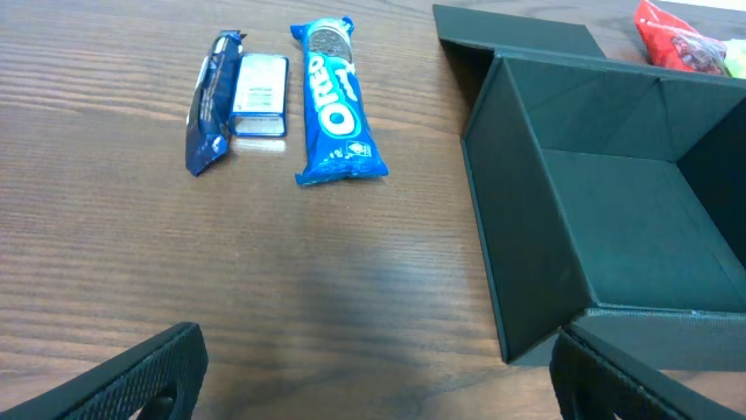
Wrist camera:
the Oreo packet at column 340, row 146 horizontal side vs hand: left
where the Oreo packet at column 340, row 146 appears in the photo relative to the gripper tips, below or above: above
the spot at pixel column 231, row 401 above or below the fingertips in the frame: below
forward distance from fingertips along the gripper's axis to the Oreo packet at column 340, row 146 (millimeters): 167
